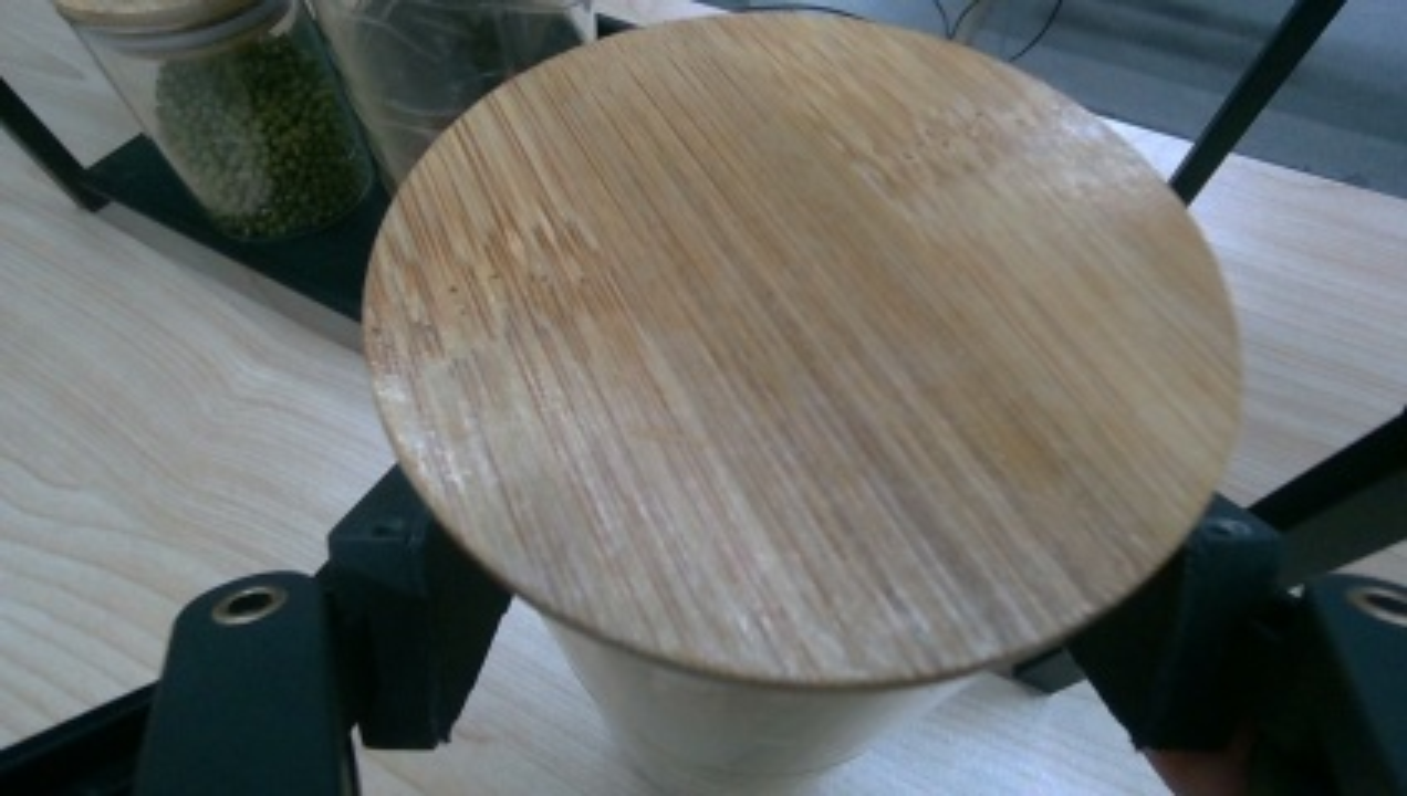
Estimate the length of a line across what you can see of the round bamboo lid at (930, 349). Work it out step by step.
True size ~ 7.6 cm
Edge pixels: (366, 349), (1236, 349)
Apparent size = 1236 - 366 = 870 px
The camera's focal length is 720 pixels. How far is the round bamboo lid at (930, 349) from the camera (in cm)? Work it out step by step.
Depth = focal length * true size / apparent size = 720 * 7.6 / 870 = 6.3 cm
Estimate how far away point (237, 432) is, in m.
0.236
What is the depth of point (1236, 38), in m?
1.543
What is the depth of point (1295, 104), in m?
1.414
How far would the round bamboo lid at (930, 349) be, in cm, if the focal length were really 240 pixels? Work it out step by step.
Depth = focal length * true size / apparent size = 240 * 7.6 / 870 = 2.1 cm
